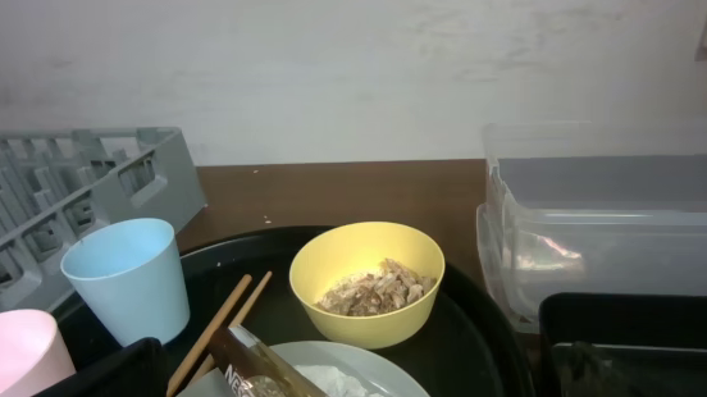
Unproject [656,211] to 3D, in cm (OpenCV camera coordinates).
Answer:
(18.9, 0.8, 25.3)

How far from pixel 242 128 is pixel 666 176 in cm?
54.3

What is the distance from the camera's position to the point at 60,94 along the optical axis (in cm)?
65.6

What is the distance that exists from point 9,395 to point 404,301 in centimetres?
24.5

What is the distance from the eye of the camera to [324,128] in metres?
0.62

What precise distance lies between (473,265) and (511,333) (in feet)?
0.36

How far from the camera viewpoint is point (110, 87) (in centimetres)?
63.9

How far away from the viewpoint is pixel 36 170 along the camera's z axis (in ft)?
1.70

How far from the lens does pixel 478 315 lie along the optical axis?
0.32 m

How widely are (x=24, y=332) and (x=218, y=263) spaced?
0.607 feet

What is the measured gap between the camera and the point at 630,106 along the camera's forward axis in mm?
546

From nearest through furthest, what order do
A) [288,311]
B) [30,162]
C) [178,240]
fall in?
1. [288,311]
2. [178,240]
3. [30,162]

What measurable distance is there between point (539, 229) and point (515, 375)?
0.10 metres

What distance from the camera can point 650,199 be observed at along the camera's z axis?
424 millimetres

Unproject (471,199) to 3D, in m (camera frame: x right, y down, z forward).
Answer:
(0.145, 0.001, 0.505)

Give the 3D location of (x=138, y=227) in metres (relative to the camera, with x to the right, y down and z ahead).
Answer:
(-0.175, 0.024, 0.341)

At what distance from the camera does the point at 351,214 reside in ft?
1.64

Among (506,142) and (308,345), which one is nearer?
(308,345)

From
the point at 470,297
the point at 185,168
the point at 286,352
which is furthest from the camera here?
the point at 185,168

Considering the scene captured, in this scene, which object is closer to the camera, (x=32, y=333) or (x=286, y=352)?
(x=32, y=333)

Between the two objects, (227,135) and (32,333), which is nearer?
(32,333)

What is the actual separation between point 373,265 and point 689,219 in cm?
23.6

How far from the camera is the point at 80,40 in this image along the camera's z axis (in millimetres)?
613
